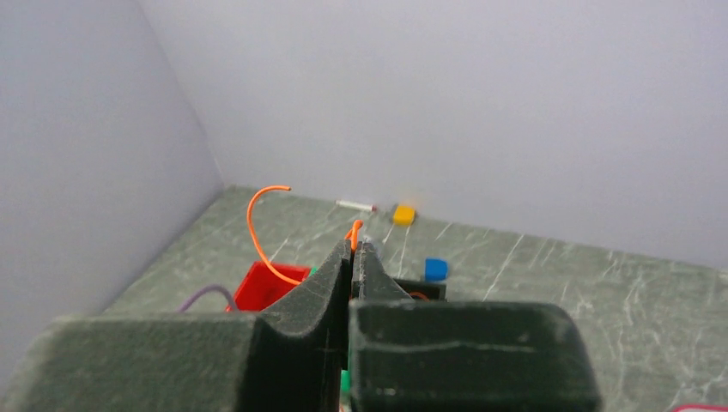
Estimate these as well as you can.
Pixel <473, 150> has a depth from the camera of 70 cm.
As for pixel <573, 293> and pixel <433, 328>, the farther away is pixel <573, 293>.
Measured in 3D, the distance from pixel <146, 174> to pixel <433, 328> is 96 cm.
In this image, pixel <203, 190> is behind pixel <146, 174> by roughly 17 cm.
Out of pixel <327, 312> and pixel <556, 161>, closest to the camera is pixel <327, 312>.
